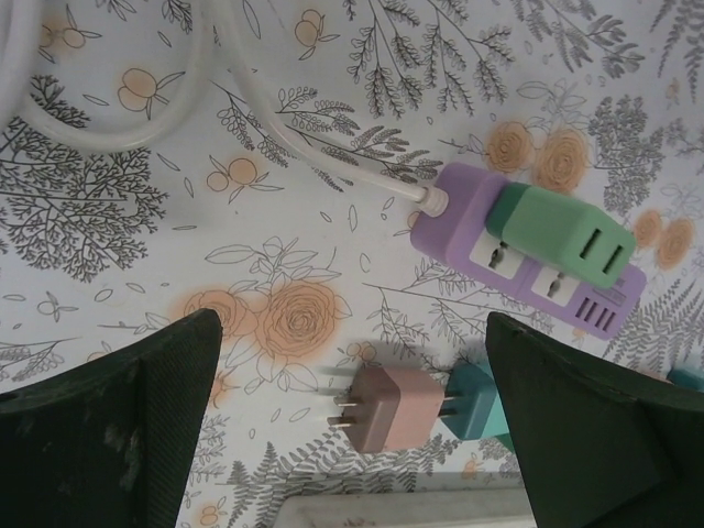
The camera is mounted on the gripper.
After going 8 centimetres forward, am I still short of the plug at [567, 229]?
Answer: No
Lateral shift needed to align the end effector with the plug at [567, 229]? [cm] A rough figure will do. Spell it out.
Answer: Eight centimetres to the right
